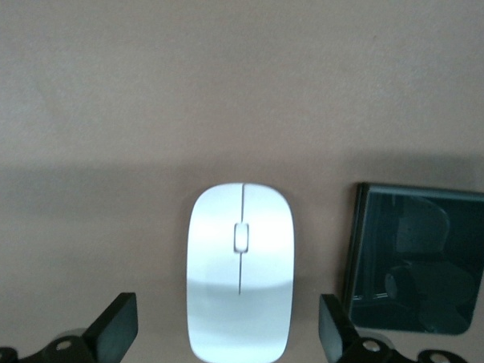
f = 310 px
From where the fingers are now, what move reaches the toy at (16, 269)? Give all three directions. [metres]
I can't see the toy here.
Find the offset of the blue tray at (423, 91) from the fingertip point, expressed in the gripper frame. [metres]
No blue tray in view, so I can't say.
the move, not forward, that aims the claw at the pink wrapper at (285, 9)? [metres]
I can't answer that: there isn't a pink wrapper in the photo.
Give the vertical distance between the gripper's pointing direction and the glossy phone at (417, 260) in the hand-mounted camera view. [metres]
up 0.027 m
